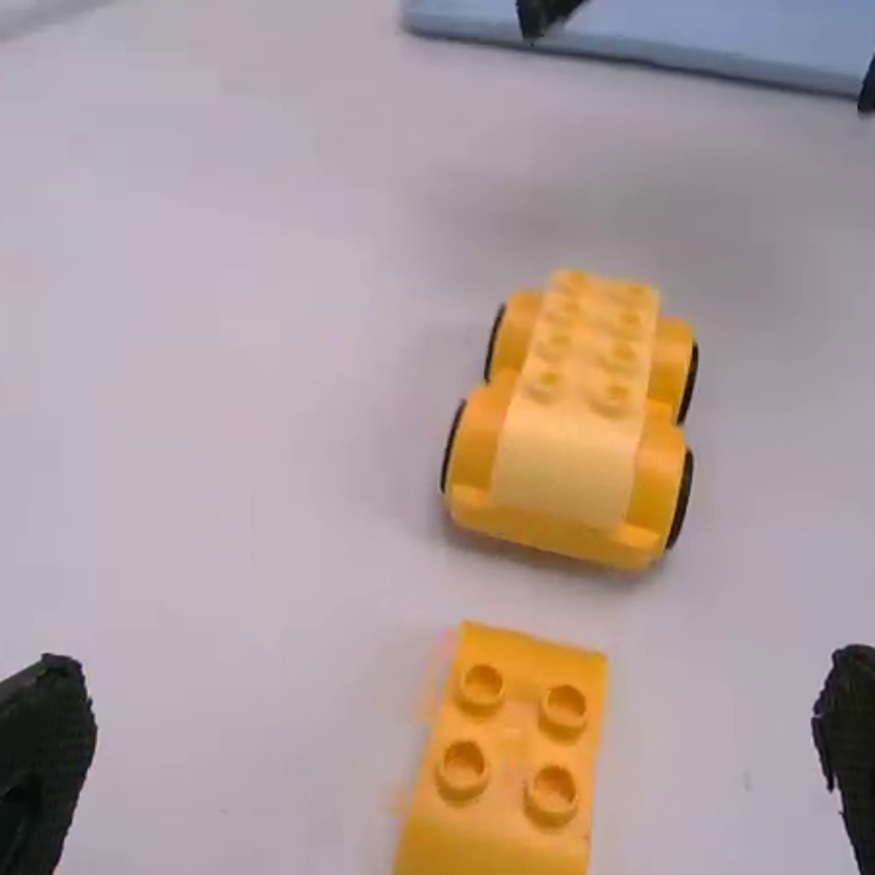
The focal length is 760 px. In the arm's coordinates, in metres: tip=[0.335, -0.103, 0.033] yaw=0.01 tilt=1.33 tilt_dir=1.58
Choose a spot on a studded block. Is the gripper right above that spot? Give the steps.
Studded block: pixel (506, 763)
Where the gripper would land: (461, 848)
Error right in the picture: about 0.008 m
Error up in the picture: about 0.015 m
Picture right, in the arm's axes = (cos(yaw), sin(yaw)) = (cos(0.01), sin(0.01)) = (1.000, 0.010)
Picture up, in the arm's axes = (-sin(yaw), cos(yaw)) = (-0.010, 1.000)
Move = error right * picture right + error up * picture up = 0.008 * (1.000, 0.010) + 0.015 * (-0.010, 1.000) = (0.008, 0.015) m
Target = tip + move = (0.335, -0.103) + (0.008, 0.015) = (0.343, -0.088) m
Length of the move = sqrt(0.008^2 + 0.015^2) = 0.017 m
Lined up (within 0.02 m)? 0.017 < 0.02, so yes
